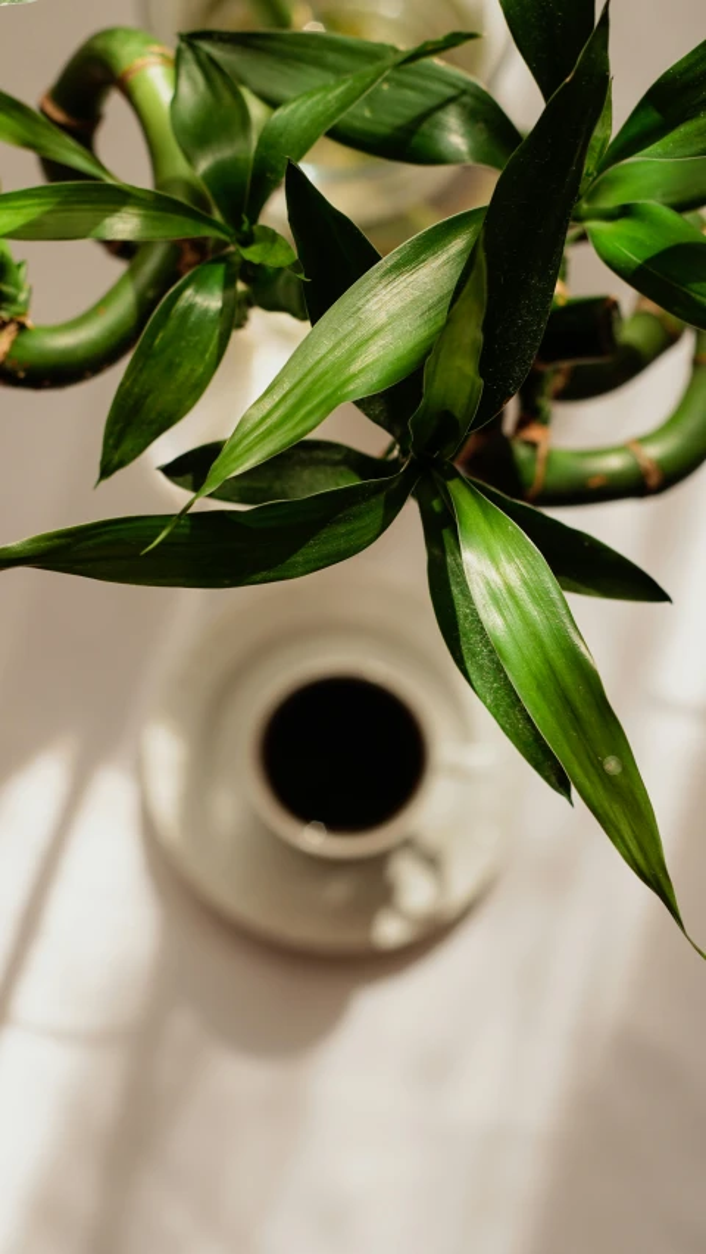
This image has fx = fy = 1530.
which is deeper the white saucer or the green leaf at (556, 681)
the white saucer
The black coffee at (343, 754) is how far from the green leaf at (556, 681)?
around 10.1 inches
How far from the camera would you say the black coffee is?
around 22.7 inches
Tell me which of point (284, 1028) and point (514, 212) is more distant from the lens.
point (284, 1028)
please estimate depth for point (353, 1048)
around 23.4 inches
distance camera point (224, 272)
around 14.6 inches
